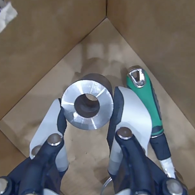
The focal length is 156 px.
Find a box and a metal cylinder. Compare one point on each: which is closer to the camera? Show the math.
Box: at (166, 20), depth ≈ 8.4 cm
Metal cylinder: at (98, 120), depth ≈ 11.1 cm
Compare the depths: 8.4 < 11.1
Closer: box
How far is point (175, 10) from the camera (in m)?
0.071
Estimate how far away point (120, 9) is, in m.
0.131
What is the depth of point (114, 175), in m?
0.089
